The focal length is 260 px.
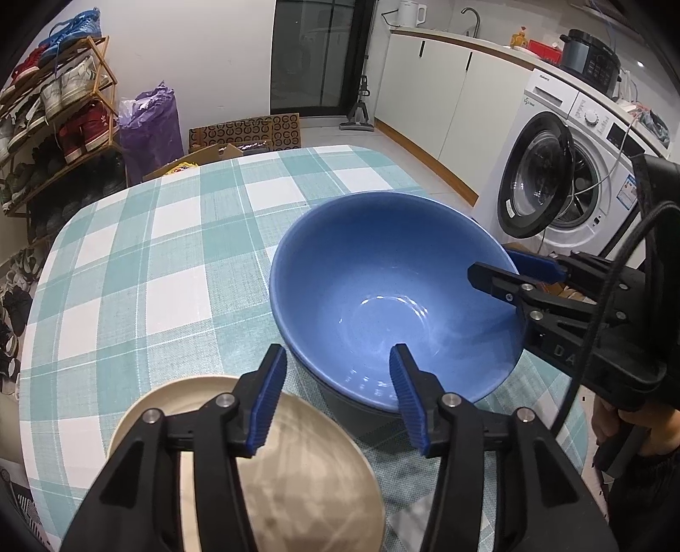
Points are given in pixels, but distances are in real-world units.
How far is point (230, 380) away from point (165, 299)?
0.14 m

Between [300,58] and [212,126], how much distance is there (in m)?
0.96

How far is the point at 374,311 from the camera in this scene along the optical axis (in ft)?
0.71

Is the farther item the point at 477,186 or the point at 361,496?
the point at 477,186

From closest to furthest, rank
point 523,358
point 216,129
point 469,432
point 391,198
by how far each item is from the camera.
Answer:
point 469,432
point 391,198
point 523,358
point 216,129

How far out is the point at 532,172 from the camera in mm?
758

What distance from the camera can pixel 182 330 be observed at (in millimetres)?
217

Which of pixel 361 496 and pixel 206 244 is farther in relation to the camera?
pixel 206 244

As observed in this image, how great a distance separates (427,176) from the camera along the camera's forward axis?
1400mm

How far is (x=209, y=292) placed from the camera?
247 millimetres

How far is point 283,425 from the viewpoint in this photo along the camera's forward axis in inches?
6.44

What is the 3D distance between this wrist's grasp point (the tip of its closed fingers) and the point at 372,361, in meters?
0.07

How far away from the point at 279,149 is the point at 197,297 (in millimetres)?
1019

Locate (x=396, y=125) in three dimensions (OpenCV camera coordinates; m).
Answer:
(0.416, -1.123, 1.595)

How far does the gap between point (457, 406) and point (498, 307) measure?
0.12 metres

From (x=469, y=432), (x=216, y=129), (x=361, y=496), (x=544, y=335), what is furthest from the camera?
(x=216, y=129)

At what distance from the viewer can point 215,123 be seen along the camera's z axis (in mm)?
879

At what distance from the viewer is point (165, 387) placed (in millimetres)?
144

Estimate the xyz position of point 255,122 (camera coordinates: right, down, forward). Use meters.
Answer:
(-0.354, -0.677, 0.923)

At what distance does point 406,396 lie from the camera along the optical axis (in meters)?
0.09

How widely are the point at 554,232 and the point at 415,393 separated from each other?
109.2 centimetres

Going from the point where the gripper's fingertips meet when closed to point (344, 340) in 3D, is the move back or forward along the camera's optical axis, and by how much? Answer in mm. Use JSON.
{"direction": "forward", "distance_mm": 63}

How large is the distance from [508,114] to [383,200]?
47.14 inches

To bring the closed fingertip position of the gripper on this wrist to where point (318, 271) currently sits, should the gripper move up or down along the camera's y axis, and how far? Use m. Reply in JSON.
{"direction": "up", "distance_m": 0.042}

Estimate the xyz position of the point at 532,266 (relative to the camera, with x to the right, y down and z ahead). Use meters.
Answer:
(0.142, -0.011, 0.152)

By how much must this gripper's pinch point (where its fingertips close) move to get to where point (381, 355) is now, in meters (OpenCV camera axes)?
(0.033, 0.022, 0.063)

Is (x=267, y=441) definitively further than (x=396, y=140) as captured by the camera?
No
